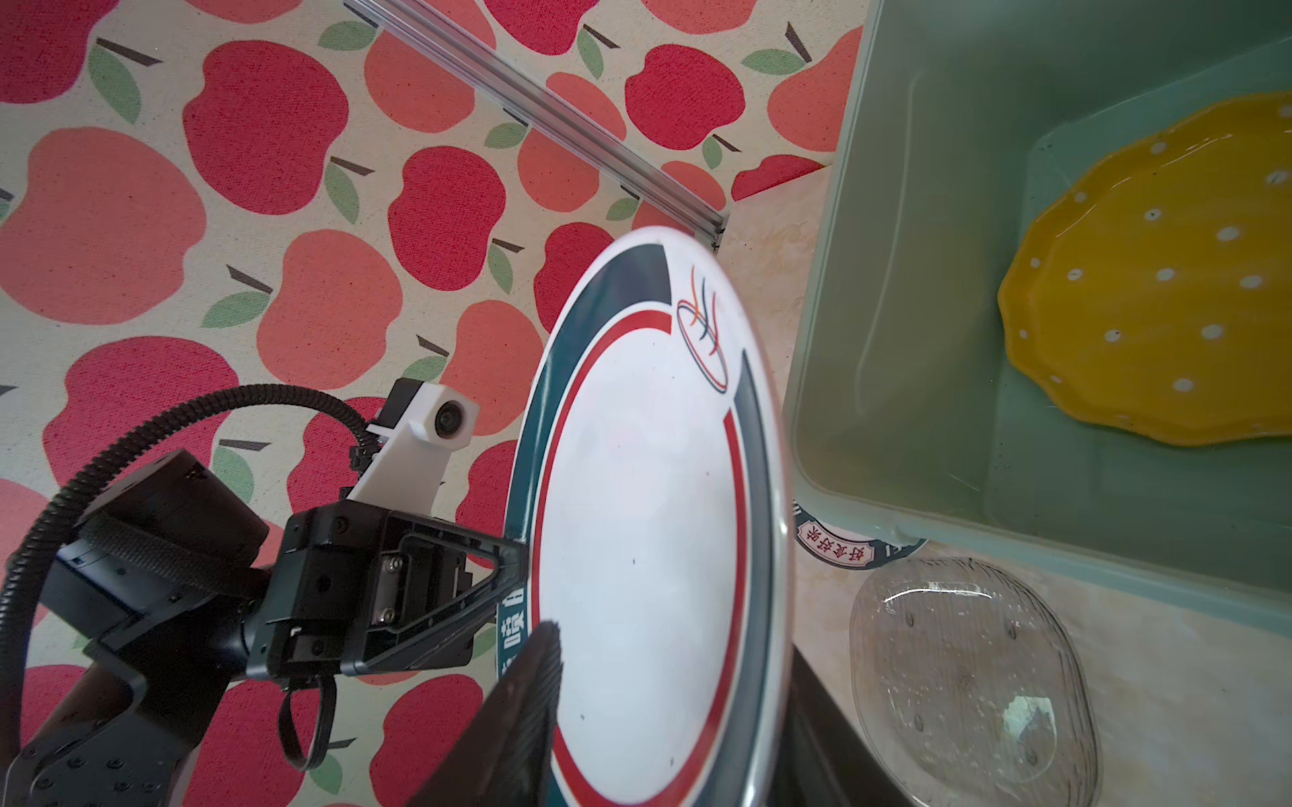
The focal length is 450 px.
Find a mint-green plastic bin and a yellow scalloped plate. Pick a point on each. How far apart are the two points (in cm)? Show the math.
Mint-green plastic bin: at (998, 91), depth: about 33.3 cm
Yellow scalloped plate: at (1146, 290), depth: about 28.2 cm
Difference in the image plane: about 15.7 cm
Depth difference = 33.3 - 28.2 = 5.1 cm
Distance = sqrt(difference in the image plane^2 + depth difference^2) = sqrt(15.7^2 + 5.1^2) = 16.5 cm
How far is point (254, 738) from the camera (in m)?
0.556
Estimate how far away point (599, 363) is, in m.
0.172
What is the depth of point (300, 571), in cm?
19.8
